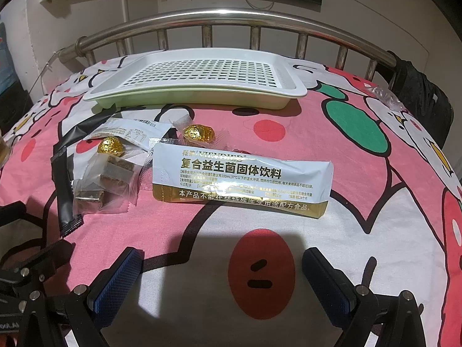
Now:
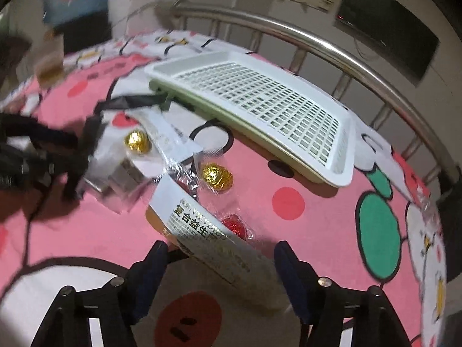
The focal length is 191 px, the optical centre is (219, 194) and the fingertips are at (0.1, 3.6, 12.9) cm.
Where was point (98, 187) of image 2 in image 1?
[94, 197]
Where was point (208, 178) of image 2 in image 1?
[193, 136]
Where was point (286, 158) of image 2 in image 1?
[245, 98]
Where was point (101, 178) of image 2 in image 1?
[93, 188]
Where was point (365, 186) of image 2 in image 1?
[321, 98]
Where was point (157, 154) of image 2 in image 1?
[135, 148]
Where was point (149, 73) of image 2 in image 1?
[89, 97]
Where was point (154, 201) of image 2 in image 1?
[157, 175]
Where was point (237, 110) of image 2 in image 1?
[184, 81]
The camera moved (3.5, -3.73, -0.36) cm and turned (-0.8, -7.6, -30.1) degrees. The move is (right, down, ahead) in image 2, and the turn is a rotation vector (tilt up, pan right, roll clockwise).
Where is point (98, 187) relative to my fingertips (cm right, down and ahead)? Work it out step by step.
Match in image 1: (94, 197)
Lens distortion: too large to triangulate
Depth by eye ≈ 13.6 cm
Right of the camera ≈ -10.1 cm
Down from the camera ≈ -0.6 cm
From the fingertips = (right, down, depth) - fingertips = (-10.1, -0.6, 13.6) - (0.1, 3.6, 12.9) = (-10.2, -4.2, 0.7) cm
Would the fingertips close on that exact spot? no
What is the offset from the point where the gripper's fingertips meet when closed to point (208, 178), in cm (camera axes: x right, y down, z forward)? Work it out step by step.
Match in image 1: (193, 136)
Lens distortion: small
Corrected for the turn = (193, 136) rotated by (0.8, 7.6, 30.1) degrees = (251, 134)
Parallax in y = 134 - 178 = -44 px
Pixels from centre = 134 - 194 = -60 px
Depth = (focal length * move down - pixels from centre * move ahead) / parallax = (191 * (-3.73) - (-60) * (-0.36)) / (-44) = (-712.43 - 21.6) / (-44) = -734.03 / (-44) = 16.7 cm
Right of the camera = (x - centre x) * depth / focal length = (208 - 219) * 16.7 / 191 = -1.0 cm
Down from the camera = (y - centre y) * depth / focal length = (178 - 194) * 16.7 / 191 = -1.4 cm
From the fingertips = (right, down, depth) - fingertips = (-1.0, -1.4, 16.7) - (0.1, 3.6, 12.9) = (-1.1, -5.0, 3.8) cm
Would the fingertips close on that exact spot? no
